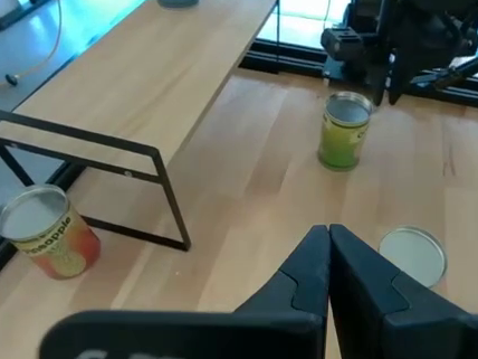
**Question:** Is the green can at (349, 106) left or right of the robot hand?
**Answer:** Right

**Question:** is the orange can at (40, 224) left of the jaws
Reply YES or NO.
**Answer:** YES

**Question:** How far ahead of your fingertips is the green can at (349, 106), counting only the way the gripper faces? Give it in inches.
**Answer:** 15.9 inches

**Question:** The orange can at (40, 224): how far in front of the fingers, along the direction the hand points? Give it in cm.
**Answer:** 22.8 centimetres

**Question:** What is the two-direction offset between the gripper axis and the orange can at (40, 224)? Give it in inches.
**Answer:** 10.4 inches to the left; 4.5 inches down

